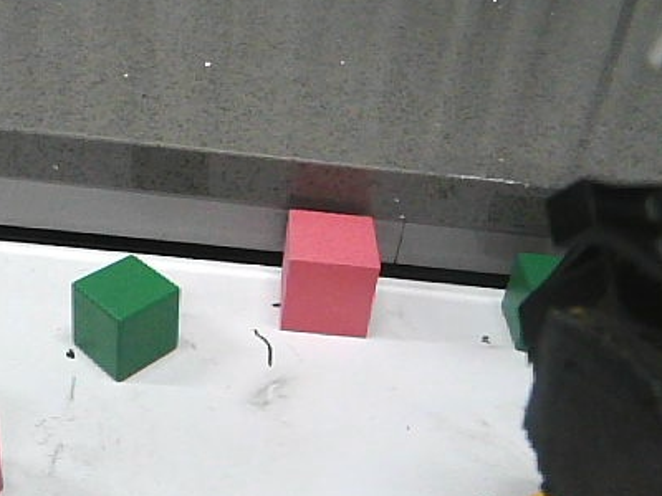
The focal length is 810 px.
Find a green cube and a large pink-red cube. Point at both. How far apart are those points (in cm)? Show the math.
Green cube: pixel (124, 306), depth ≈ 47.8 cm
Large pink-red cube: pixel (331, 262), depth ≈ 51.9 cm
Gap across the image ≈ 12.7 cm
Depth gap = 51.9 − 47.8 = 4.1 cm
Straight-line distance = √(gap across the image² + depth gap²) = √(12.7² + 4.1²) = 13.3 cm
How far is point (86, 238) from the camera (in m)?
0.61
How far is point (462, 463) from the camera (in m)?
0.46
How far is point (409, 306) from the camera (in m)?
0.58
